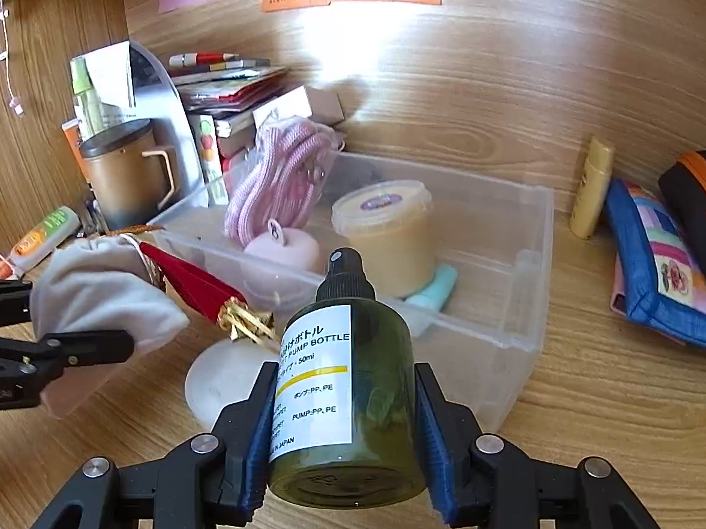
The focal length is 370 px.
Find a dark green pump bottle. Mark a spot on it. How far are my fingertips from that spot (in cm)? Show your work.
Where the fingertips would meet: pixel (346, 384), depth ≈ 12.9 cm
Dark green pump bottle: pixel (344, 413), depth ≈ 7.9 cm
Forward = object depth - fingertip depth = 7.9 - 12.9 = -5.0 cm
Right of the fingertips ≈ -0.1 cm
Down from the fingertips ≈ -0.7 cm
Distance = sqrt(forward^2 + right^2 + down^2) = sqrt((-5.0)^2 + (-0.1)^2 + (-0.7)^2) = 5.0 cm
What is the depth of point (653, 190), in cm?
28.6
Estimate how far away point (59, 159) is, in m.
0.387
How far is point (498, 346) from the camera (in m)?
0.143
